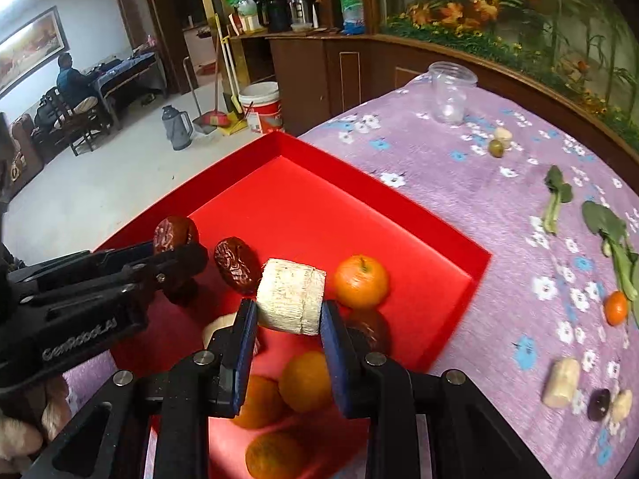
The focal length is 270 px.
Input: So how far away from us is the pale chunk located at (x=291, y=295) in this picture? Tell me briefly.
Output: Close to 120 mm.
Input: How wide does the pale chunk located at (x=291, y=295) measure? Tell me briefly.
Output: Maybe 31 mm.
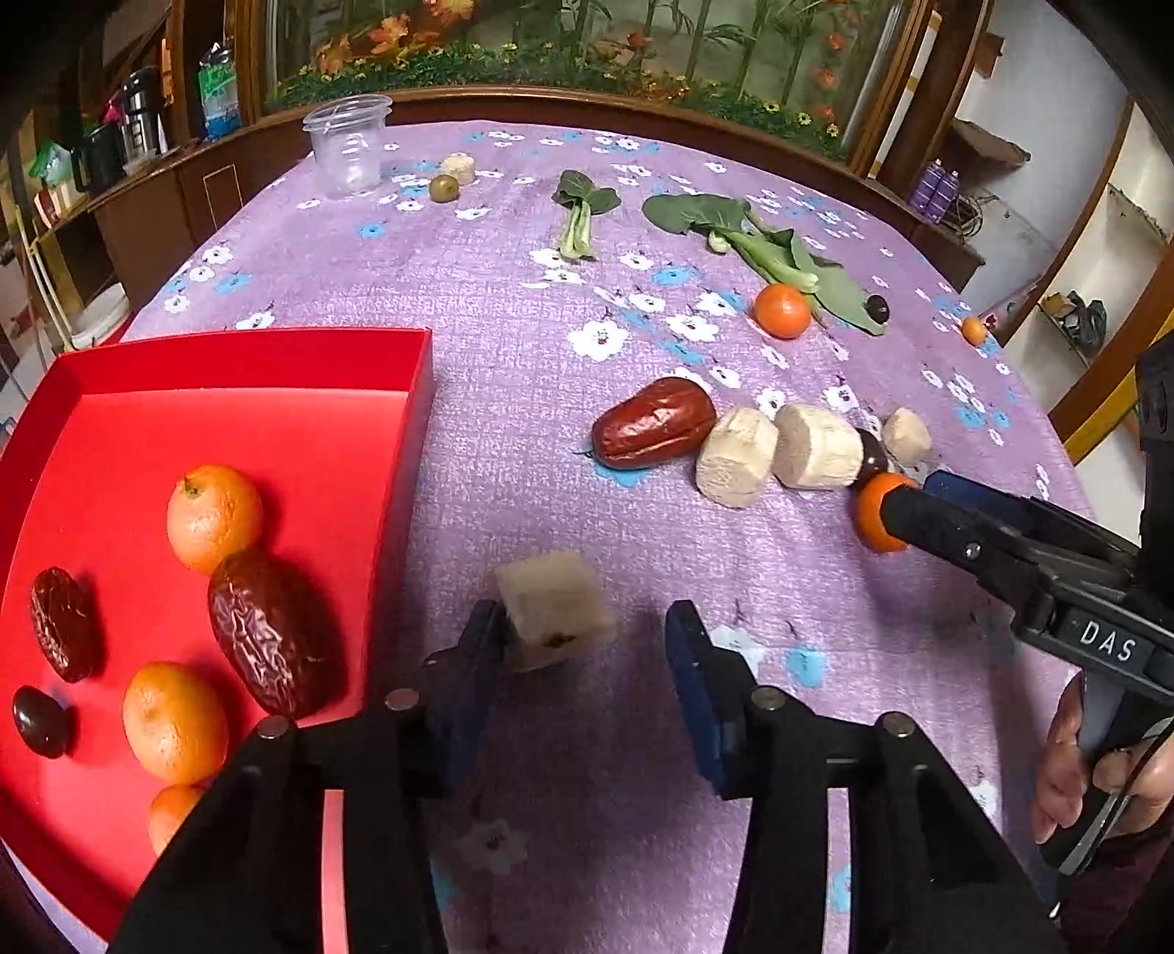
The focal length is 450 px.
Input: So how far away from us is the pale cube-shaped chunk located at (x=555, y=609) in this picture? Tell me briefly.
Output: Close to 107 mm.
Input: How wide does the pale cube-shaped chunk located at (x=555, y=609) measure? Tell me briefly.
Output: Maybe 24 mm.
